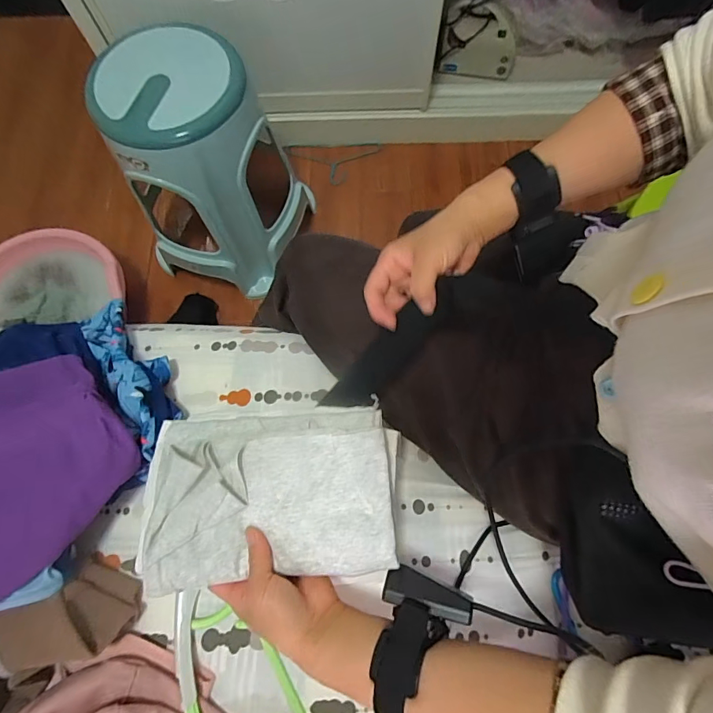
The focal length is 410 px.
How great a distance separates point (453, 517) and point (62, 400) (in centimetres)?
39.8

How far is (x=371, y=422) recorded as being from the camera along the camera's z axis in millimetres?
354

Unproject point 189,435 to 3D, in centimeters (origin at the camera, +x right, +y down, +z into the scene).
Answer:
(-15.4, 7.3, 38.0)

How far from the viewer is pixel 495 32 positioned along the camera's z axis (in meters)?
1.146

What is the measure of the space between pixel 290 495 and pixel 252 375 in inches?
6.81

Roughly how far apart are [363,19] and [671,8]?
0.790 m

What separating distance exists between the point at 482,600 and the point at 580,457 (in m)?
0.215

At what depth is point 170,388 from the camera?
47.3cm

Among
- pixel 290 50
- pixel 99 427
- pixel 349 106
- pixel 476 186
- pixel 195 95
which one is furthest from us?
pixel 349 106

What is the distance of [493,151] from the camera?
1.265m

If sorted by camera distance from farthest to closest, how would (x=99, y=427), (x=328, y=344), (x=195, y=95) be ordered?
(x=195, y=95), (x=328, y=344), (x=99, y=427)

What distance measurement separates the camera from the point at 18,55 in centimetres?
133.1

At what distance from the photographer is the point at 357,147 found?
1290 mm

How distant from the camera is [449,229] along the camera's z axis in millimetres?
335

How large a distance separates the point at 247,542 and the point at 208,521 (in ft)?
0.135

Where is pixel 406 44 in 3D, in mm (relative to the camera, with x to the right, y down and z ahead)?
(129, -807, 1067)

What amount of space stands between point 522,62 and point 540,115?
18.0 centimetres

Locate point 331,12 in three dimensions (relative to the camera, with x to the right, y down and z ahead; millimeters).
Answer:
(-57, -805, 963)

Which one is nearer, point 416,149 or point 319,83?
point 319,83

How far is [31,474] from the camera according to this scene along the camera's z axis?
372mm

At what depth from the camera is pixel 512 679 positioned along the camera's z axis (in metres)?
0.261

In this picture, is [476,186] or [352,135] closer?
[476,186]
